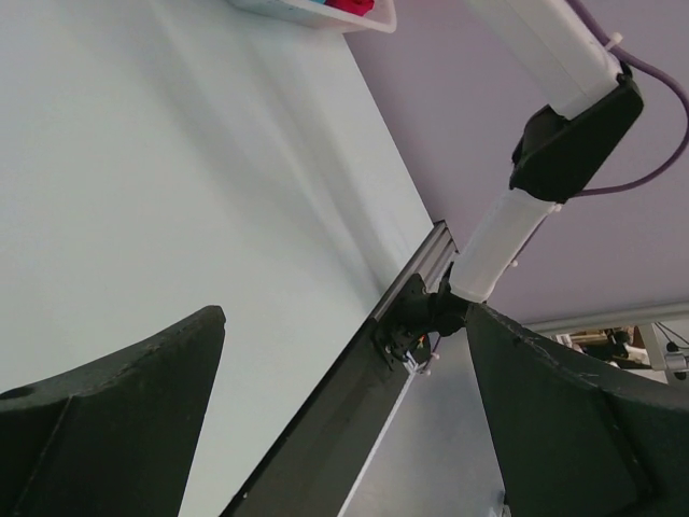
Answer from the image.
(1) From this vantage point, how far off is the surface at (x=600, y=23) (inches)? Tell me briefly.
Solution: Roughly 25.7 in.
(2) What's the distance to the surface at (x=46, y=369) from the camera position (inches)? Tell me briefly.
Solution: About 12.3 in.
(3) What's the distance from my viewpoint to the surface at (x=560, y=407) (inches)? Tell me briefly.
Solution: That's 3.3 in.
(4) how far away is the surface at (x=30, y=408) from the surface at (x=560, y=407)
I need it in inches. Tell me briefly.
Solution: The distance is about 3.6 in.
(5) Which is closer to where the photo was taken from, the surface at (x=30, y=408) or the surface at (x=186, y=425)? Tell me briefly.
Solution: The surface at (x=30, y=408) is in front.
